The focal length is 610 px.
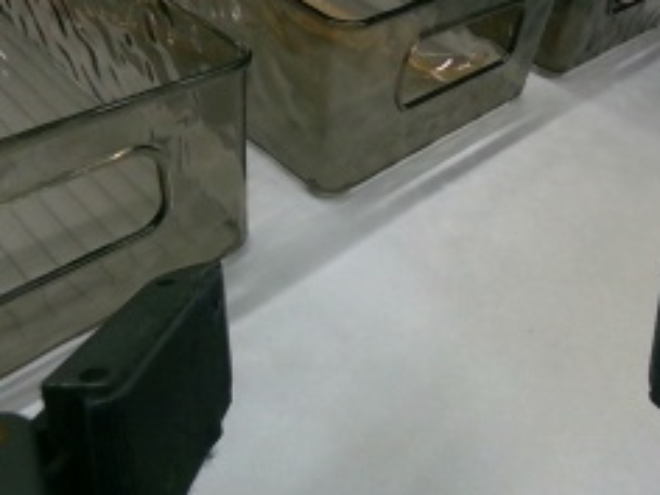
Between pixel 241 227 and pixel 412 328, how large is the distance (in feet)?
0.23

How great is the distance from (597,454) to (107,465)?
6.28 inches

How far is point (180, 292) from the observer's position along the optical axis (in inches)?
3.52

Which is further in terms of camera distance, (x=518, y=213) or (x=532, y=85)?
(x=532, y=85)

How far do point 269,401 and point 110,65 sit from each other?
0.16 m

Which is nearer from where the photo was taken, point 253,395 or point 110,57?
point 253,395

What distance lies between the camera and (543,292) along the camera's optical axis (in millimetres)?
225

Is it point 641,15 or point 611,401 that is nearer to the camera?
point 611,401

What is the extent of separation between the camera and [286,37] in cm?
21.9

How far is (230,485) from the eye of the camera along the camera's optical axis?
0.17 metres

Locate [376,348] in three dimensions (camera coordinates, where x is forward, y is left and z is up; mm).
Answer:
(202, -16, -34)

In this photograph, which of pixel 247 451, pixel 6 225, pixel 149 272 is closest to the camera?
pixel 247 451

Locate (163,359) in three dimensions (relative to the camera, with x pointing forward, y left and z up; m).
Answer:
(0.077, 0.020, -0.014)

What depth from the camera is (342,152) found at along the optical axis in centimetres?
23.8

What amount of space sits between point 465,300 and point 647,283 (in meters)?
0.08

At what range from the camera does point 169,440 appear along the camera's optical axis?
0.257 feet

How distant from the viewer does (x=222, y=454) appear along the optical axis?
0.569 ft

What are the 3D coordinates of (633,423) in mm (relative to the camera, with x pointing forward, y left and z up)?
(187, -99, -57)

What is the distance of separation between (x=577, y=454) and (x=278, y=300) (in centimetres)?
11.0

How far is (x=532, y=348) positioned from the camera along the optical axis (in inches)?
8.12

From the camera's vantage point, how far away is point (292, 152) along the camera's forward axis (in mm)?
252

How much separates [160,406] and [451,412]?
12.9cm

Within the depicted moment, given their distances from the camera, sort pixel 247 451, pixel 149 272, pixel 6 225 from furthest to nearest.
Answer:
pixel 6 225 > pixel 149 272 > pixel 247 451
